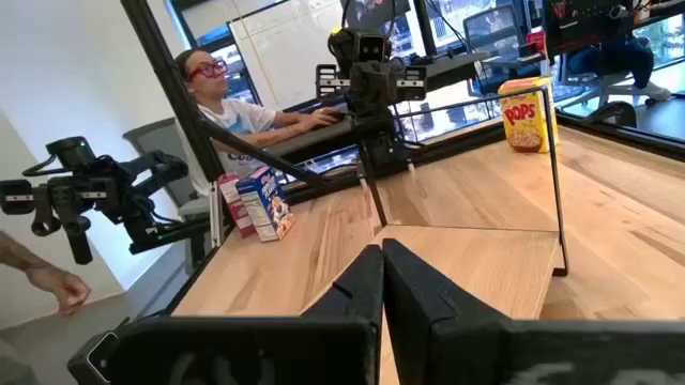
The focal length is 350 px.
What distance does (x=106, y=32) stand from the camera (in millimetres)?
3036

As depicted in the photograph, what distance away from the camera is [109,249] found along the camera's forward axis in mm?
2932

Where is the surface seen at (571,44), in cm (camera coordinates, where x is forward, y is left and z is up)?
(213.7, -137.4, 92.6)

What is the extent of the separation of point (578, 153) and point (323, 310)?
63.7 cm

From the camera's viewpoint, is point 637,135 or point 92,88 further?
point 92,88

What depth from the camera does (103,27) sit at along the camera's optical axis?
3.023 meters

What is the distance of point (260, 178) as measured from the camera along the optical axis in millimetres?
617

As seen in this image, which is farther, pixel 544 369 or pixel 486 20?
pixel 486 20

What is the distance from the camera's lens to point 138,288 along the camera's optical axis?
296.7 cm

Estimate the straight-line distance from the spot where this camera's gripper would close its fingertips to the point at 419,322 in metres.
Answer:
0.044

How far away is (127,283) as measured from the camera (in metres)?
3.024

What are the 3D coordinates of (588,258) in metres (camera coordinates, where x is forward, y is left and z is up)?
(0.344, -0.238, -0.066)

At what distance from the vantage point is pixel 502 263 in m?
0.311

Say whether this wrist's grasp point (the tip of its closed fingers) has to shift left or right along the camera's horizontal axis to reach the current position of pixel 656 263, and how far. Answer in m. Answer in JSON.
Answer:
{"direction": "right", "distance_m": 0.266}

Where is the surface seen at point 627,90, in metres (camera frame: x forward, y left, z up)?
(3.164, -2.558, 0.946)

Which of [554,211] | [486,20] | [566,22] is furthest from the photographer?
[486,20]

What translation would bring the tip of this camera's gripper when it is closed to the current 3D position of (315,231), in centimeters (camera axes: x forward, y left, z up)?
(51.4, 7.3, -5.1)

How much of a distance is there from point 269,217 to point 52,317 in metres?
3.525

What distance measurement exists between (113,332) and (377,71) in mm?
492

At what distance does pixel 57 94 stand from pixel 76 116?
19.3cm

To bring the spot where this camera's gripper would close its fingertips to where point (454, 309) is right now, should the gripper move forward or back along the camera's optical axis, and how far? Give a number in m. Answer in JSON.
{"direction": "back", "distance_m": 0.046}

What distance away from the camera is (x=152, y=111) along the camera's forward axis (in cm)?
333.9

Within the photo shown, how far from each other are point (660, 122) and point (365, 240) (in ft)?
10.800

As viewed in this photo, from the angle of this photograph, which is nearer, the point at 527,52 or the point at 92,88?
the point at 527,52

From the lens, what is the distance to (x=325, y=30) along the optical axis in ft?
10.880

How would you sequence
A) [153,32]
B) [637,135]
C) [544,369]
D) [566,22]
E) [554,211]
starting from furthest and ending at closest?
[566,22] > [153,32] > [637,135] > [554,211] > [544,369]

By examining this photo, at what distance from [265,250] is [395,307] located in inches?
22.14
